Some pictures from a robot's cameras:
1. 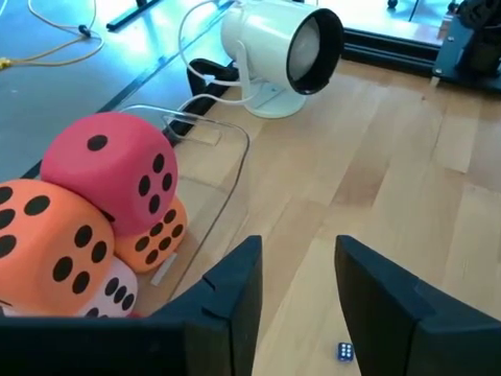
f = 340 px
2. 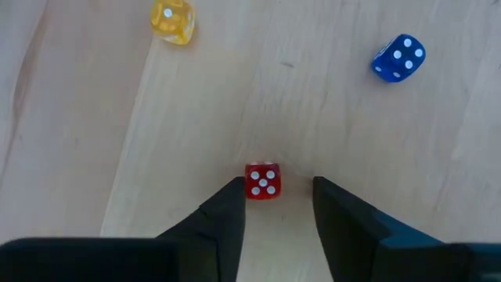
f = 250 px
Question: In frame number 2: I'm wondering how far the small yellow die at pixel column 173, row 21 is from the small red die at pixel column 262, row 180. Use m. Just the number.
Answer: 0.073

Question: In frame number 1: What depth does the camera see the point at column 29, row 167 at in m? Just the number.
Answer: 1.713

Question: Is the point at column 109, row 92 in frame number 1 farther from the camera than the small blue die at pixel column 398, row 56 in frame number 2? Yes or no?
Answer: Yes.

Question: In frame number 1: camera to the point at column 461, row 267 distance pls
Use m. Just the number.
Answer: 0.353

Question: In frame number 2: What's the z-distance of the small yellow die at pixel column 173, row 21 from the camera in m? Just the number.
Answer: 0.099

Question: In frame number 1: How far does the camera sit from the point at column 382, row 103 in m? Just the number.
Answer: 0.528

